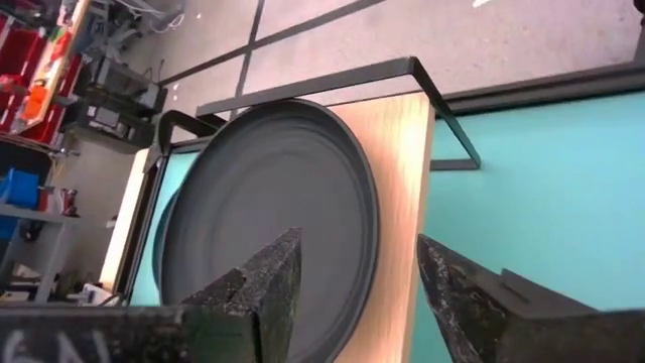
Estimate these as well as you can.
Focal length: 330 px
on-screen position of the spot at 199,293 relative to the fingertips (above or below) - Below.
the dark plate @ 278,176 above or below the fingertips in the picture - Above.
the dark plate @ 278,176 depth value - 9.6 in.
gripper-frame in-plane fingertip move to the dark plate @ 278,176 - 1.8 in to the left, then 1.0 in down.
